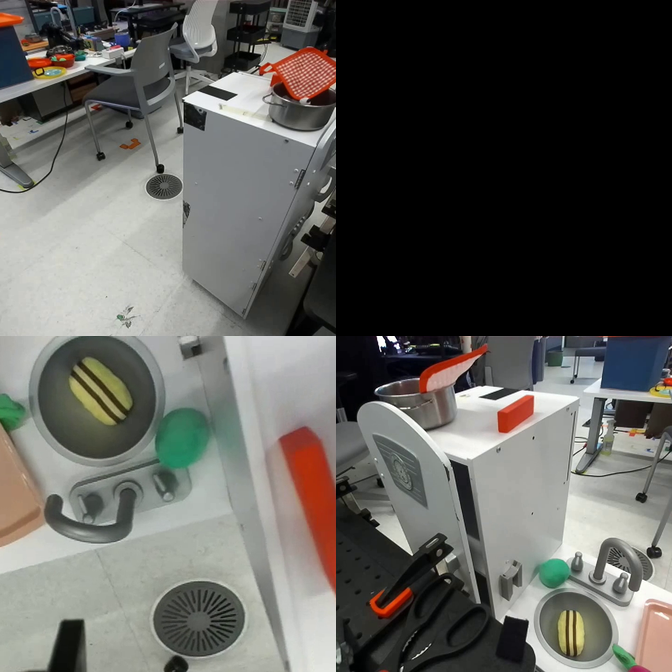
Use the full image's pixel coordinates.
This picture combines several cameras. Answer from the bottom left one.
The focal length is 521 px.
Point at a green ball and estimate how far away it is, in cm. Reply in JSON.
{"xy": [182, 438], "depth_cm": 58.9}
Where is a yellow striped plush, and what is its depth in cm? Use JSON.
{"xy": [101, 391], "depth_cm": 63.4}
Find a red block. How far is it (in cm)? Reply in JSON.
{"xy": [325, 514], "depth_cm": 25.6}
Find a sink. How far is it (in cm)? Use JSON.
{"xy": [57, 415], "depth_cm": 64.6}
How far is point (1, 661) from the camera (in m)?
1.462
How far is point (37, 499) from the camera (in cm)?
68.0
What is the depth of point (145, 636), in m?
1.361
